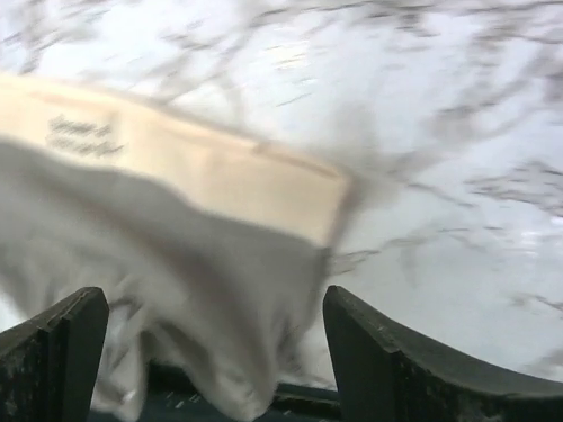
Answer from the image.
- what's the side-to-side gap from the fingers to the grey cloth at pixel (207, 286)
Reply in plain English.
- Roughly 0.7 centimeters left.
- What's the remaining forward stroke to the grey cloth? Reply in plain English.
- 5.8 centimeters more.
